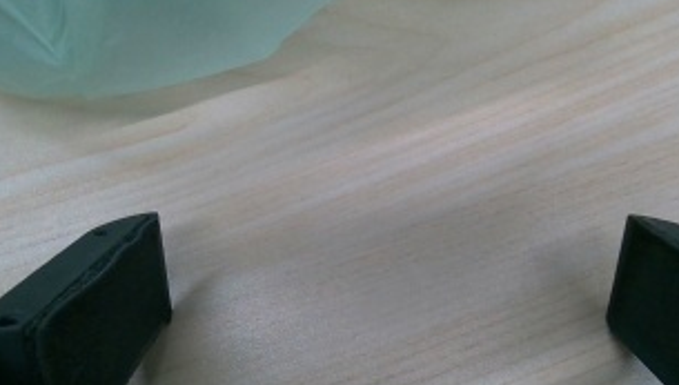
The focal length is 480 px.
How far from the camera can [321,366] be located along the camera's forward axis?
0.09 meters

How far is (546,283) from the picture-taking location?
0.10 meters

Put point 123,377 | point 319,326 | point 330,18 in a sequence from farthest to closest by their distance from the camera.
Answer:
1. point 330,18
2. point 319,326
3. point 123,377

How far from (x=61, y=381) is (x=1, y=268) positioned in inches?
2.34

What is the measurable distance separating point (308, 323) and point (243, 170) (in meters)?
0.04

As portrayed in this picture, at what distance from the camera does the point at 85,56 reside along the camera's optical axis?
12.8 centimetres

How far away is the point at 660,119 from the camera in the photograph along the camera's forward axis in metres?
0.12

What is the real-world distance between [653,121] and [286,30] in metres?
0.10

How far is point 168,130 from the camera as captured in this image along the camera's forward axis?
4.81 inches

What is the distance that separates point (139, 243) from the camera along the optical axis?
0.264 ft

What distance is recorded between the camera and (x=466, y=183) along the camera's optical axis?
0.11 metres

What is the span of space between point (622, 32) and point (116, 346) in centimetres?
14.6

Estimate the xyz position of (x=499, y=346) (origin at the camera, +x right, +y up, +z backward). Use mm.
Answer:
(32, -31, -95)

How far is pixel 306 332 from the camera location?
0.10 m

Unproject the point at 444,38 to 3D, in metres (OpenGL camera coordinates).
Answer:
(0.029, 0.042, -0.135)

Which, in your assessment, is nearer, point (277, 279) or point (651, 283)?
point (651, 283)

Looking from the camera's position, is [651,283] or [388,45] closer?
[651,283]

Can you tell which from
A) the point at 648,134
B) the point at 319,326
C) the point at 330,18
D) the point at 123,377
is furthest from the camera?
the point at 330,18

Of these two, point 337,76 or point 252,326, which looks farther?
point 337,76

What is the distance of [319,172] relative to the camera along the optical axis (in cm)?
11.5

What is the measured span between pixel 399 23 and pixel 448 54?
1.7 cm

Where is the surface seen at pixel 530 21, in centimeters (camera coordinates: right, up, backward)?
(5.4, 4.8, -13.8)
